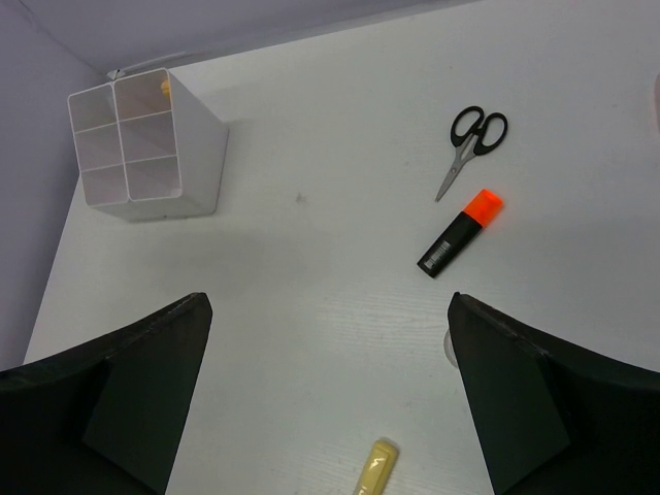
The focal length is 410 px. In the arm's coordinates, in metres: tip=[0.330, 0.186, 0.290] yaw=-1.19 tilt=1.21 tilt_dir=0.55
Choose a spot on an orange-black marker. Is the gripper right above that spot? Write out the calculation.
Orange-black marker: pixel (460, 233)
Where the gripper would land: (449, 350)
Offset right in the image ~ 0.023 m
Offset up in the image ~ 0.115 m
Image right, in the arm's axes = (cos(yaw), sin(yaw)) = (cos(-1.19), sin(-1.19)) = (0.372, -0.928)
Image up, in the arm's axes = (-sin(yaw), cos(yaw)) = (0.928, 0.372)
Move = offset right * image right + offset up * image up = 0.023 * (0.372, -0.928) + 0.115 * (0.928, 0.372) = (0.115, 0.021) m
Target = tip + move = (0.330, 0.186) + (0.115, 0.021) = (0.445, 0.207) m
Length of the move = sqrt(0.115**2 + 0.021**2) = 0.117 m
Lined up (within 0.02 m)? 0.117 >= 0.02, so no
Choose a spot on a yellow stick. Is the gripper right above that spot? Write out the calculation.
Yellow stick: pixel (373, 469)
Where the gripper would land: (449, 350)
Offset right in the image ~ -0.077 m
Offset up in the image ~ -0.110 m
Image right, in the arm's axes = (cos(yaw), sin(yaw)) = (cos(-1.19), sin(-1.19)) = (0.372, -0.928)
Image up, in the arm's axes = (-sin(yaw), cos(yaw)) = (0.928, 0.372)
Move = offset right * image right + offset up * image up = -0.077 * (0.372, -0.928) + (-0.110) * (0.928, 0.372) = (-0.131, 0.031) m
Target = tip + move = (0.330, 0.186) + (-0.131, 0.031) = (0.199, 0.217) m
Length of the move = sqrt((-0.131)**2 + 0.031**2) = 0.135 m
Lined up (within 0.02 m)? 0.135 >= 0.02, so no
